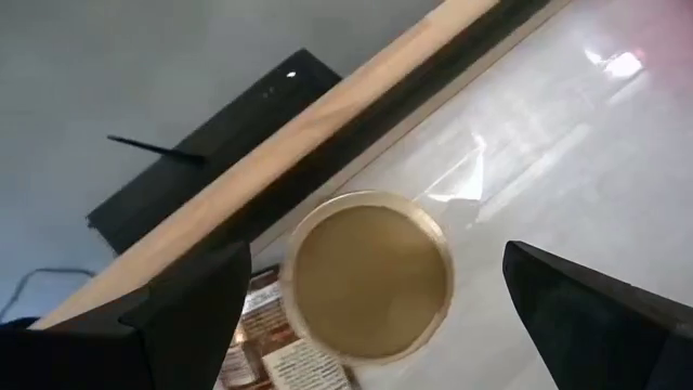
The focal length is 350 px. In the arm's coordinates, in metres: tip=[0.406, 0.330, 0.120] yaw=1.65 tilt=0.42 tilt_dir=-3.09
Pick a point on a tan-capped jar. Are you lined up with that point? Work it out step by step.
Tan-capped jar: pixel (368, 275)
Spot straight below the gripper: (378, 256)
Offset right in the image ≈ -0.003 m
Offset up in the image ≈ -0.007 m
Image right, in the arm's axes = (cos(yaw), sin(yaw)) = (cos(1.65), sin(1.65)) = (-0.079, 0.997)
Image up, in the arm's axes = (-sin(yaw), cos(yaw)) = (-0.997, -0.079)
Move = offset right · image right + offset up · image up = -0.003 · (-0.079, 0.997) + (-0.007) · (-0.997, -0.079) = (0.007, -0.002) m
Target = tip + move = (0.406, 0.330) + (0.007, -0.002) = (0.413, 0.328) m
Length of the move = √(0.007² + (-0.002)²) = 0.007 m
Lined up (within 0.02 m)? 0.007 < 0.02, so yes
